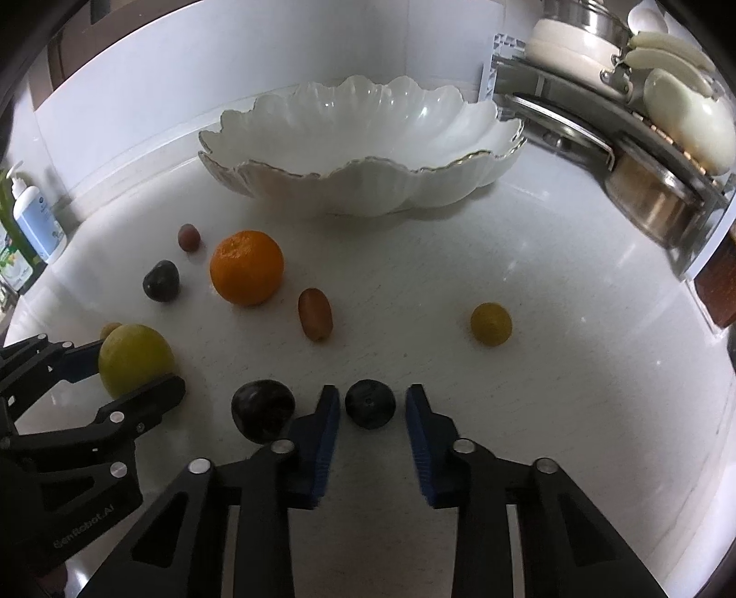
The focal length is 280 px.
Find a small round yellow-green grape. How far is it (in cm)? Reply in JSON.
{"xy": [491, 326], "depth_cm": 13.4}
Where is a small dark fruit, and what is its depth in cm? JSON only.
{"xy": [261, 405], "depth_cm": 10.6}
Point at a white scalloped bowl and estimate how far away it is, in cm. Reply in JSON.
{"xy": [359, 148], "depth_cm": 26.0}
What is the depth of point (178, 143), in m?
0.28
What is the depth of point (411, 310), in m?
0.16
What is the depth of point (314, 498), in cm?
6.5
